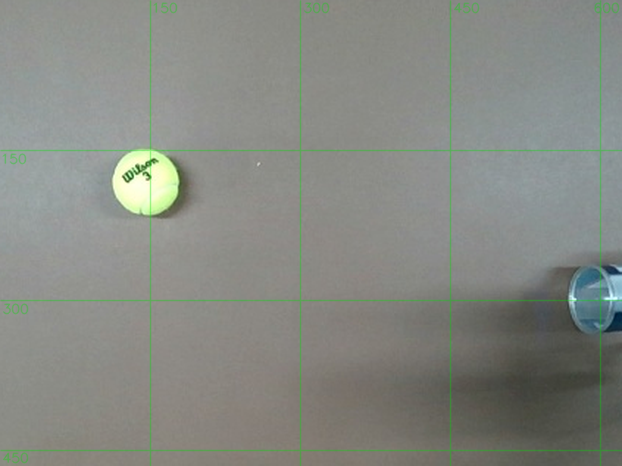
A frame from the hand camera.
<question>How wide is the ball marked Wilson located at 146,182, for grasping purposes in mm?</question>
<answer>69 mm</answer>
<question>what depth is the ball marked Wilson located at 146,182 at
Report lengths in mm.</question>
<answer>579 mm</answer>
